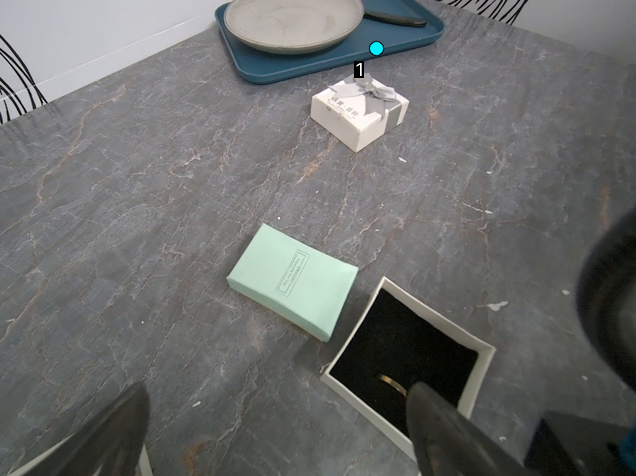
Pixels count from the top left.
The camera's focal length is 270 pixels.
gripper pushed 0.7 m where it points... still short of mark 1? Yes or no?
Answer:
No
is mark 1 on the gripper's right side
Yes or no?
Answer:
Yes
